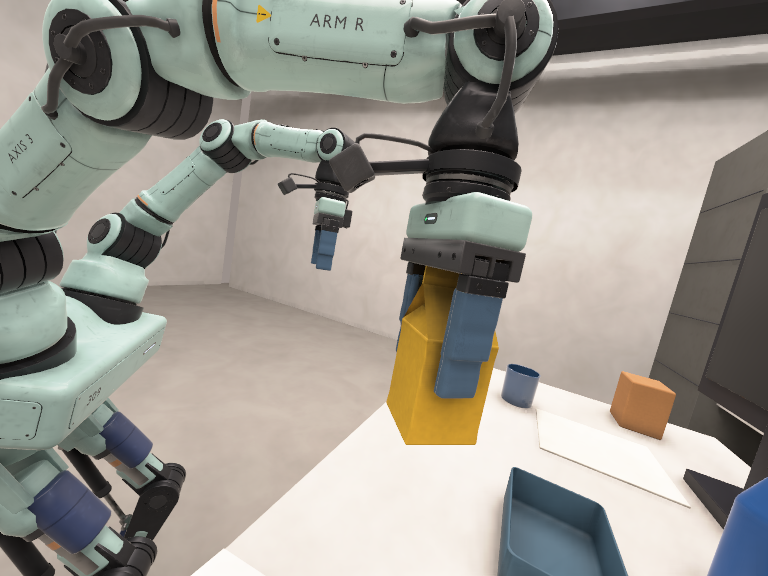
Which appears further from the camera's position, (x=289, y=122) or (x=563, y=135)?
(x=289, y=122)

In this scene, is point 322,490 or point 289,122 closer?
point 322,490

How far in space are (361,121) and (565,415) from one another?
13.366 feet

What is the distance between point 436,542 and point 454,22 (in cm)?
51.5

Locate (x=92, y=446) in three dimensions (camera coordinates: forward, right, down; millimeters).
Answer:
(621, -623, 339)

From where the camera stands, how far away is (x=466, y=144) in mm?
192

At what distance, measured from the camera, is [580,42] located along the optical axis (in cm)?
269.0

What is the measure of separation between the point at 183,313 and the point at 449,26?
3.882 meters

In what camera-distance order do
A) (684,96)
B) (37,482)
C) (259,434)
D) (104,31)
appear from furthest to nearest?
(684,96) > (259,434) > (37,482) > (104,31)

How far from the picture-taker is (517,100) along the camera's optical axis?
0.203 m

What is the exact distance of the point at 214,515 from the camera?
1095 millimetres

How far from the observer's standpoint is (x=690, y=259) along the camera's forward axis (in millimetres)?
1915

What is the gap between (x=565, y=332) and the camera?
2941 millimetres

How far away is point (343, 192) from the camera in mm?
568

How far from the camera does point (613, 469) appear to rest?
575 mm

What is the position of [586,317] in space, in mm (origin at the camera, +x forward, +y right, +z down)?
(2860, 1991, 290)

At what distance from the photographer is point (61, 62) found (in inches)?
8.33

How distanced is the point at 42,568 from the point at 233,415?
124.1 cm

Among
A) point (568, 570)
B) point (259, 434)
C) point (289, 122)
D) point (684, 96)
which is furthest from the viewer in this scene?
point (289, 122)

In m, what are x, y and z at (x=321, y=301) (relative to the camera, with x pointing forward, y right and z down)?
(4.241, -0.911, 0.197)

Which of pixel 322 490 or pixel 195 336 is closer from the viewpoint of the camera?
pixel 322 490

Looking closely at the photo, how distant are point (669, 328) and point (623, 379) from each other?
170.3 centimetres

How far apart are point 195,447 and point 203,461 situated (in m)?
0.113
